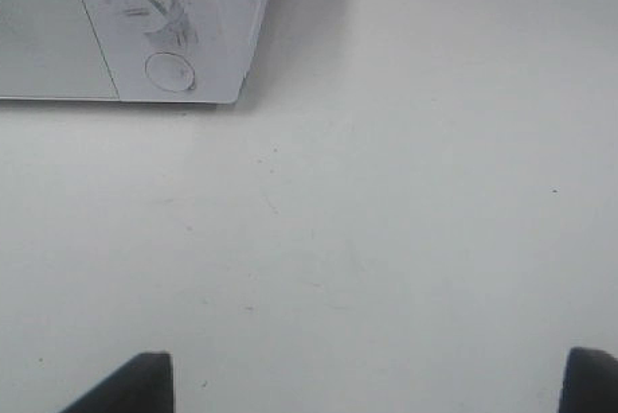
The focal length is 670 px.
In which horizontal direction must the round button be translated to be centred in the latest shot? right
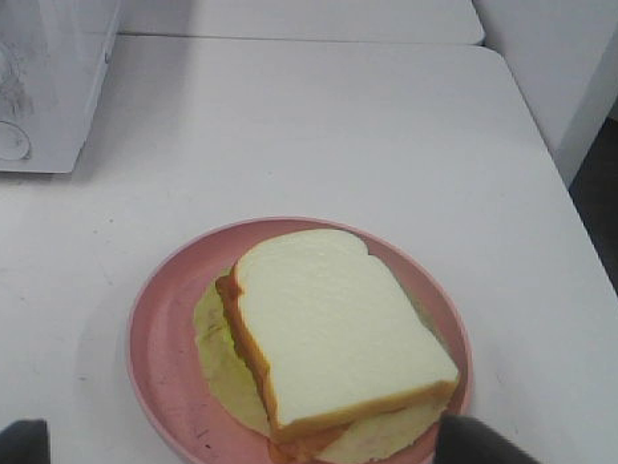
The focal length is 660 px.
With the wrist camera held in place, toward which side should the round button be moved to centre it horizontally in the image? right
